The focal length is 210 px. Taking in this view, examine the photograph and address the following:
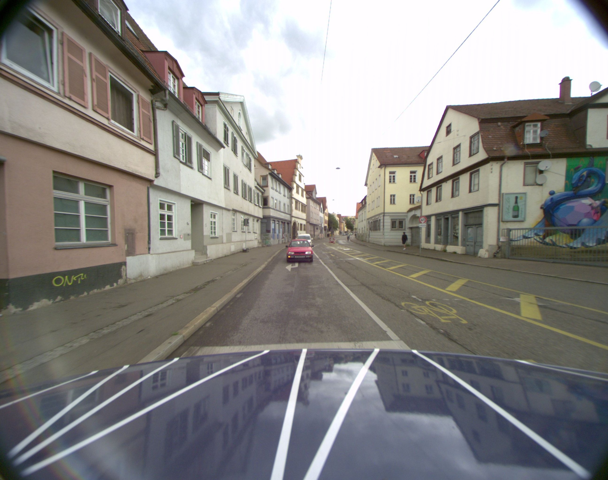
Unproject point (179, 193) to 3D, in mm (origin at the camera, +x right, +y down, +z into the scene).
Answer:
(-5761, -2234, 9786)

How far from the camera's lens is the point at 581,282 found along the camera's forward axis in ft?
27.2

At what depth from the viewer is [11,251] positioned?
4.25 metres

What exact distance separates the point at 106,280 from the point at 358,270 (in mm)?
9865

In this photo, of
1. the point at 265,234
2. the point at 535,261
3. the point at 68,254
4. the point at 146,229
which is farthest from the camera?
the point at 265,234

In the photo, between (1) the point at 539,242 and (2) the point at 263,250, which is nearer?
(1) the point at 539,242

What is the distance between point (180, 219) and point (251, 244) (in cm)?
1227

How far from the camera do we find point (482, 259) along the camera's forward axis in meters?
14.7

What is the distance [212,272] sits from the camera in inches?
396

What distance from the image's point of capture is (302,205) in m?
44.7

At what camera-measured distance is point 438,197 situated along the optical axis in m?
21.0

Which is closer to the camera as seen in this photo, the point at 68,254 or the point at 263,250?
the point at 68,254

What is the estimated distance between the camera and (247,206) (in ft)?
67.2

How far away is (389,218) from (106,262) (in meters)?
28.8

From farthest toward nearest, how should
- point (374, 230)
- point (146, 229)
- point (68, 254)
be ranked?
point (374, 230)
point (146, 229)
point (68, 254)

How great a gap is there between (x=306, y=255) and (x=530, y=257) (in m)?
14.7

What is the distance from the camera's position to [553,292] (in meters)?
6.65

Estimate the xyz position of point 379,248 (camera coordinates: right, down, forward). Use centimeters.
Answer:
(962, 78, 2767)

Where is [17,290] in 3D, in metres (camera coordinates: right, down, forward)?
(-5.84, 0.97, 4.33)

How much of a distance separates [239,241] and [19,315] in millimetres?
14472

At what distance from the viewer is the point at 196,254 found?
12.3 meters

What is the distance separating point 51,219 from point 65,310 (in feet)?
7.11

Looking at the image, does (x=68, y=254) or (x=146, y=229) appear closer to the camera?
(x=68, y=254)
